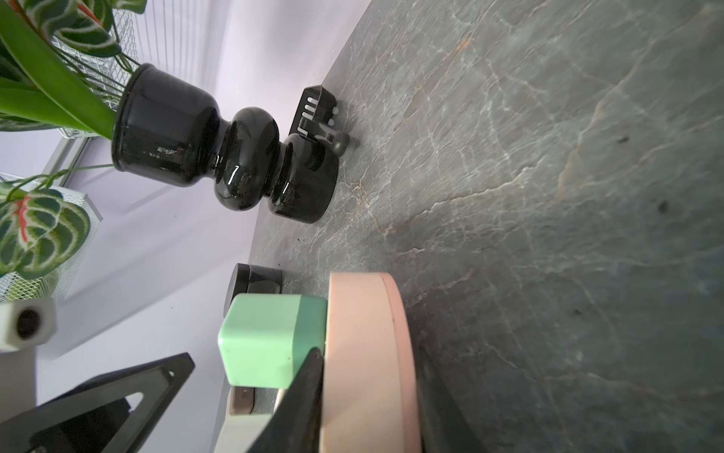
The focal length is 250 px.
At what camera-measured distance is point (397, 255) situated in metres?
0.165

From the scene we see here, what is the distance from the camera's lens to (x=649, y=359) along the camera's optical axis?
2.71 inches

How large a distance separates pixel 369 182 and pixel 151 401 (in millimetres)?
209

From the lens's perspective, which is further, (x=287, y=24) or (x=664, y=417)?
(x=287, y=24)

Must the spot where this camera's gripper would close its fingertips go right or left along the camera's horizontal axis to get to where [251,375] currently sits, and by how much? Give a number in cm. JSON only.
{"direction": "left", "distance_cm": 4.7}

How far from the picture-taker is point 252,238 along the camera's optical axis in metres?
0.670

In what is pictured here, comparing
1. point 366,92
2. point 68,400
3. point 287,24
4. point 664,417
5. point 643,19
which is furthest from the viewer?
point 287,24

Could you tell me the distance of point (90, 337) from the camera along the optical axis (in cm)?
49.5

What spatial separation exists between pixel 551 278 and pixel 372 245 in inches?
4.61

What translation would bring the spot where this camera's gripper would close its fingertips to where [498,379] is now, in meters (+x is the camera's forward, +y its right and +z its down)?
(0.003, 0.052, 0.007)

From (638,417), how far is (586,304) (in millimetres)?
28

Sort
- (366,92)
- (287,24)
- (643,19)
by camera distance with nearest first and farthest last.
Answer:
(643,19), (366,92), (287,24)

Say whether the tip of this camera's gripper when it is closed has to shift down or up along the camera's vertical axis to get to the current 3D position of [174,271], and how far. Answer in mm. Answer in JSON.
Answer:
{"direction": "down", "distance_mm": 59}

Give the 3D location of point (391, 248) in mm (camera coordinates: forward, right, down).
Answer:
(172, 19, 18)

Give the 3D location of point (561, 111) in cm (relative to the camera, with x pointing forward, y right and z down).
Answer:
(10.2, 8.0, -4.1)

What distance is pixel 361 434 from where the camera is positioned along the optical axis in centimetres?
6.7

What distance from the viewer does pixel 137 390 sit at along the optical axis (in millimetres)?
166

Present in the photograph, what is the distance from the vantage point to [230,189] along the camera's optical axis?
0.244m

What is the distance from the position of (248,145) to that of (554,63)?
0.231 metres

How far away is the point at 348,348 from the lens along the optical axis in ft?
0.269

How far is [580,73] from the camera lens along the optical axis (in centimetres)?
10.0

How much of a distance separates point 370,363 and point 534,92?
0.411ft

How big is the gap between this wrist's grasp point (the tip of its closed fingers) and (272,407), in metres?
0.260

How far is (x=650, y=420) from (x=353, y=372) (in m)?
0.079

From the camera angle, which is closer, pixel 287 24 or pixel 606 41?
pixel 606 41

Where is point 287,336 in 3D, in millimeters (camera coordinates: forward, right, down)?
(100, -30, 42)
